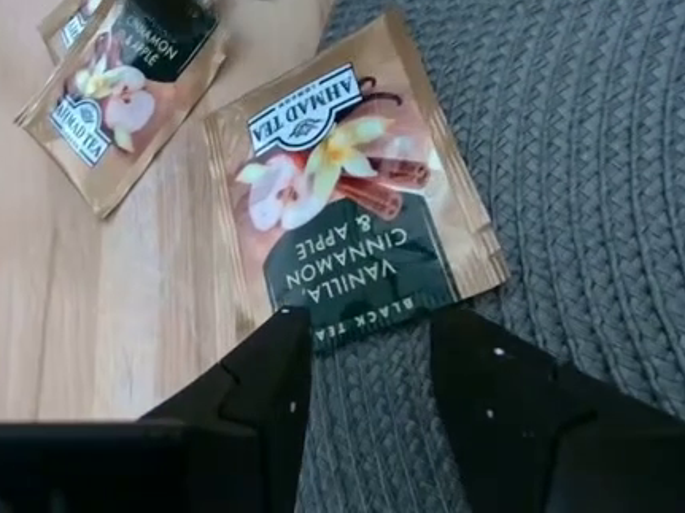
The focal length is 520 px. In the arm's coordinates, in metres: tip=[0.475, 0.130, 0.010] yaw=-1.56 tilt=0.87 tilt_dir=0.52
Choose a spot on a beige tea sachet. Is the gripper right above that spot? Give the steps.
Beige tea sachet: pixel (352, 180)
Where the gripper would land: (383, 321)
Error right in the image ≈ -0.005 m
Error up in the image ≈ 0.034 m
Image right, in the arm's axes = (cos(yaw), sin(yaw)) = (cos(-1.56), sin(-1.56)) = (0.011, -1.000)
Image up, in the arm's axes = (-sin(yaw), cos(yaw)) = (1.000, 0.011)
Move = error right · image right + error up · image up = -0.005 · (0.011, -1.000) + 0.034 · (1.000, 0.011) = (0.034, 0.005) m
Target = tip + move = (0.475, 0.130) + (0.034, 0.005) = (0.509, 0.135) m
Distance to move = √(0.034² + 0.005²) = 0.034 m
Lined up (within 0.02 m)? 0.034 ≥ 0.02, so no
